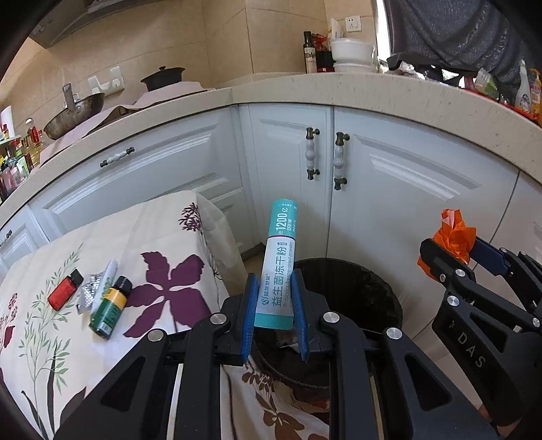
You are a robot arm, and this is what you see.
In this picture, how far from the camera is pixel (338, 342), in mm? 63 mm
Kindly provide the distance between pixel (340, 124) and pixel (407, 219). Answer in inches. 8.4 in
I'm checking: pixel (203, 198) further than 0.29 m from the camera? Yes
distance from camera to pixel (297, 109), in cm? 40.8 cm
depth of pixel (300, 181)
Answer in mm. 523 mm
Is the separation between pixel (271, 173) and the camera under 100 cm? Yes
